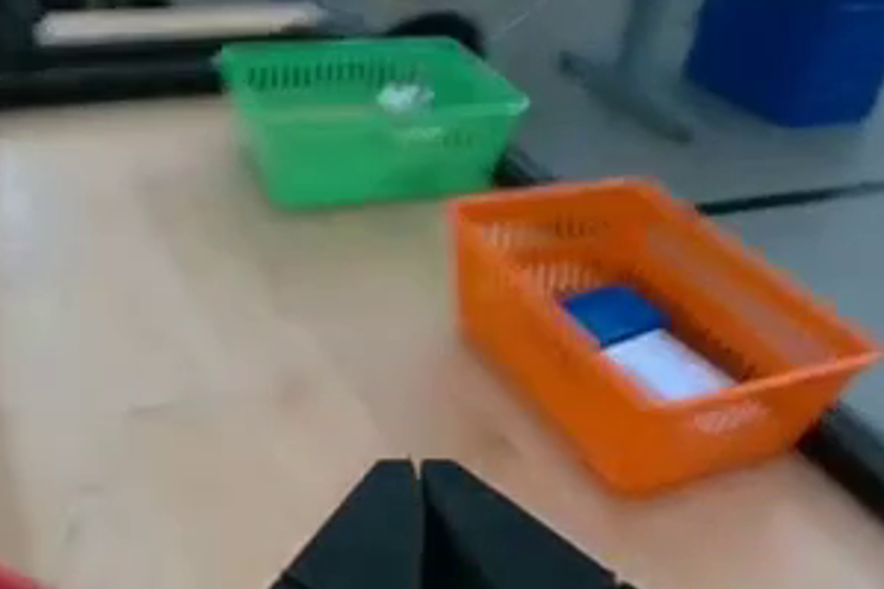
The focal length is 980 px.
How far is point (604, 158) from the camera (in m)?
2.480
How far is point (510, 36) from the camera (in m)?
3.177
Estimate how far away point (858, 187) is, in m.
2.477
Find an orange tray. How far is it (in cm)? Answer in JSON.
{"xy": [557, 241], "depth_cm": 45.4}
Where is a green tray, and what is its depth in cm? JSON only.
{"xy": [338, 149], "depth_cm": 50.9}
